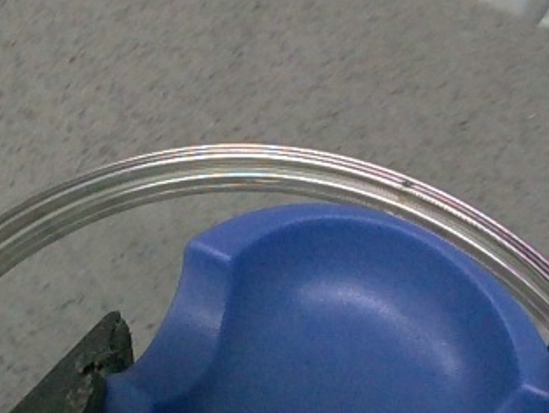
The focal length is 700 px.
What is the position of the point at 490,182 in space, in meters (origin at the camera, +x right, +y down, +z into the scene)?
(0.098, -0.011, 0.318)

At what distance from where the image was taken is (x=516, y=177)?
32.5 cm

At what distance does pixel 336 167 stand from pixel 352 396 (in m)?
0.081

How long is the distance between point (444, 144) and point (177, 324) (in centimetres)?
25.9

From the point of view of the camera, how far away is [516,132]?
34.6 centimetres

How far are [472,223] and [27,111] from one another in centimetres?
19.3

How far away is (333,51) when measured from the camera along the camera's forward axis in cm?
35.3

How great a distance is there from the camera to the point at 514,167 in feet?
1.081

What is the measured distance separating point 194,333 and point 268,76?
252 mm

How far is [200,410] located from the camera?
0.087m

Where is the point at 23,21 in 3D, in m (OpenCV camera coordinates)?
(-0.113, -0.083, 0.314)

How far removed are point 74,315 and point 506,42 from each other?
0.946 ft

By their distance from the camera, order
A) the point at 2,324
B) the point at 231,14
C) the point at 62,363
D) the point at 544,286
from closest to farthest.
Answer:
the point at 62,363 < the point at 544,286 < the point at 2,324 < the point at 231,14

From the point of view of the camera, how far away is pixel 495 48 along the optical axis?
0.389 m

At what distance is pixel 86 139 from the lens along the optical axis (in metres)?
0.278

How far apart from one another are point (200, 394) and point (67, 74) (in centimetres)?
24.0

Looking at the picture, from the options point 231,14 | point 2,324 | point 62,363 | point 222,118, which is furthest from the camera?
point 231,14

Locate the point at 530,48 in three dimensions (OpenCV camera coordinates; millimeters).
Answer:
(145, -90, 398)

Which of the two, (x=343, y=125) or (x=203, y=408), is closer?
(x=203, y=408)

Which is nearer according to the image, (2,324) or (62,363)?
(62,363)

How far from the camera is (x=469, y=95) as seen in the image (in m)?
0.357

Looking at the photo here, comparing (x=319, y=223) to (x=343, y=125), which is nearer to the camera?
(x=319, y=223)

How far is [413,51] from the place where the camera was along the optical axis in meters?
0.369
